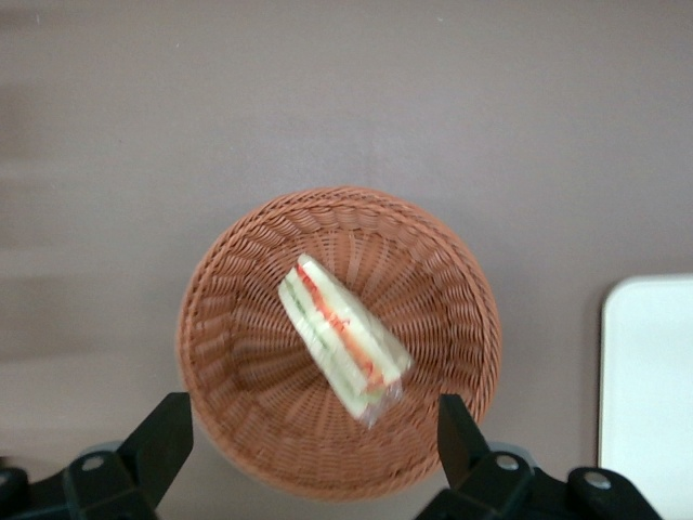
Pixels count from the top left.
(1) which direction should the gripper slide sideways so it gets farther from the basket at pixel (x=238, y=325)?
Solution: right
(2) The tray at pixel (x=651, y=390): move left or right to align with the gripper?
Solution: left
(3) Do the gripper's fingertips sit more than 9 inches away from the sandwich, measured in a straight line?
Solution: nope
